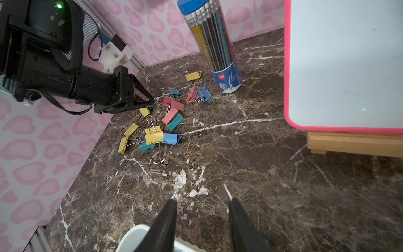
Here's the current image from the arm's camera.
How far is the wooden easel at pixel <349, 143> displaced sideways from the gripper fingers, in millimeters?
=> I'd say 174 mm right.
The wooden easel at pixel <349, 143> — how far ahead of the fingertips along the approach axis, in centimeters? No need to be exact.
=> About 8 cm, forward only.
